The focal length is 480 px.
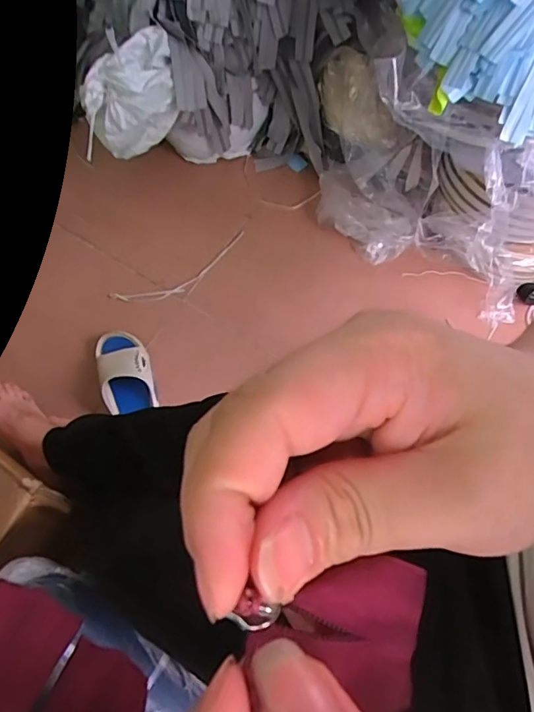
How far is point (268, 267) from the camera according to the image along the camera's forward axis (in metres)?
1.046

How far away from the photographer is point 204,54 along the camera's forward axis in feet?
3.030

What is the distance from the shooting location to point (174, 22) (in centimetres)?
87.8

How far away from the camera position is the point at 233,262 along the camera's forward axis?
3.450 feet

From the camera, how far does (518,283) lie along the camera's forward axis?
0.988 m

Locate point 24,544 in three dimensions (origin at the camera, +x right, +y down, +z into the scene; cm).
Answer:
(-37.5, 29.1, 74.9)

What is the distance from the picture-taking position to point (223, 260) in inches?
41.40

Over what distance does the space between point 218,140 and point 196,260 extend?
0.866 ft

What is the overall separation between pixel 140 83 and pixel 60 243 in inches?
15.08

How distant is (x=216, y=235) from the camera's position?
1.065 m

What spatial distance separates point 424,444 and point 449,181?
0.915 metres

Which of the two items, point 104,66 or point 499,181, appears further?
point 104,66

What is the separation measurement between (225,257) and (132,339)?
0.267m

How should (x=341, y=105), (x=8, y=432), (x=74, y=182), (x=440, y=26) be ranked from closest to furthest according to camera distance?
1. (x=440, y=26)
2. (x=8, y=432)
3. (x=341, y=105)
4. (x=74, y=182)

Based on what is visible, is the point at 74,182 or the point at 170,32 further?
the point at 74,182

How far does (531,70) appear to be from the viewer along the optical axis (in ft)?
2.092

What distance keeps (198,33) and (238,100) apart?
0.452 ft

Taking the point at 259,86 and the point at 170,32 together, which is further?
the point at 259,86

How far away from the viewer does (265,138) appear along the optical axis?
1091 mm

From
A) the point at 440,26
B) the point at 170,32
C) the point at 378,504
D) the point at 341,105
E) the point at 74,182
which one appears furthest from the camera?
the point at 74,182

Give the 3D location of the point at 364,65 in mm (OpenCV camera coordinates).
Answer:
(182, -540, 902)

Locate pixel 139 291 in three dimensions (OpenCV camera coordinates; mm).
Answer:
(-274, -138, 1043)

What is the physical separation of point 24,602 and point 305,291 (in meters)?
0.877
